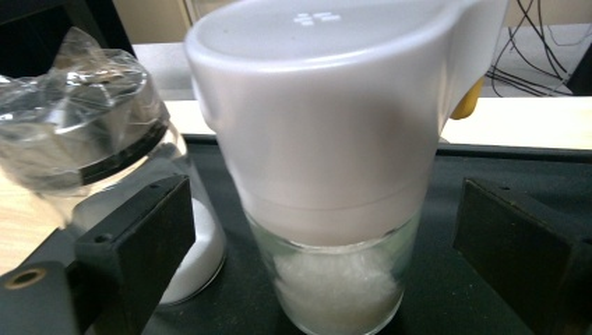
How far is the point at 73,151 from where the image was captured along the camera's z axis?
0.300 feet

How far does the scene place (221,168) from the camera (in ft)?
0.769

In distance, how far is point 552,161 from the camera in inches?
7.82

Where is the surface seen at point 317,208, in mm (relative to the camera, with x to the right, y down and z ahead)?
(5, 9, 68)

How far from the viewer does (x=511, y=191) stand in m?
0.083

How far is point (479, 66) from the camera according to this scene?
0.227 ft

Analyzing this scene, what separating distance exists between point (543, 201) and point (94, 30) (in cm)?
31.4

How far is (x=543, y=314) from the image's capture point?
67 millimetres

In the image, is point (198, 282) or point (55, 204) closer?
point (55, 204)

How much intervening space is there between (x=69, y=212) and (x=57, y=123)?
35 mm

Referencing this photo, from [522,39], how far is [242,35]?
5.608ft

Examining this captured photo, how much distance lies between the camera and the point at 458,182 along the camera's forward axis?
0.196 metres

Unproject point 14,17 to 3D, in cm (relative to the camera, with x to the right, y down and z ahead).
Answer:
(-15.7, -8.4, 16.9)

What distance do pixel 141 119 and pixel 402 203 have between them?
8.9cm

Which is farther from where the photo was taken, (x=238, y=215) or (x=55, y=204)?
(x=238, y=215)

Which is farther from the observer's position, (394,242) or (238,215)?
(238,215)

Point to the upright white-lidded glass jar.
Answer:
(335, 173)

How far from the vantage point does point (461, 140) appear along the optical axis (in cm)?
25.1
